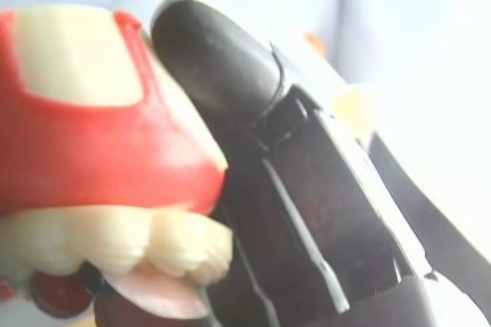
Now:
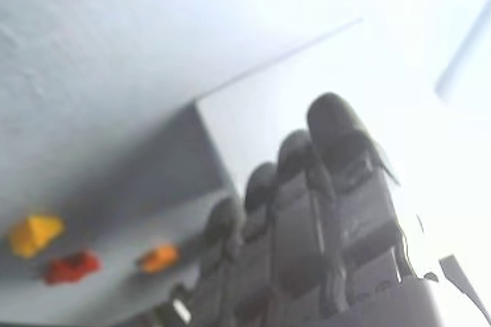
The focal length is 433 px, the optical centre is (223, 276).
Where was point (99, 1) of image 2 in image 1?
out of view
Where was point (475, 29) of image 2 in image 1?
out of view
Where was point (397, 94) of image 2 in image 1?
[234, 13]
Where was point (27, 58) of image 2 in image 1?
out of view
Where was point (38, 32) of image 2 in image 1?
out of view
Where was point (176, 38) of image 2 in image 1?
out of view
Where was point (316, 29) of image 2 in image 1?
out of view
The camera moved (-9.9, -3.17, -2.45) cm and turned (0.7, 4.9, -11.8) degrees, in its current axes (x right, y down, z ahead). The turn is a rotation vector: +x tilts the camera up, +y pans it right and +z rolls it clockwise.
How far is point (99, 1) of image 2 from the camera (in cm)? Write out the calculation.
Match in image 1: out of view, so can't triangulate
Depth by eye ≈ 19.9 cm
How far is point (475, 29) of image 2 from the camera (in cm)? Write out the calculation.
Match in image 1: out of view, so can't triangulate
Depth by eye ≈ 37.5 cm
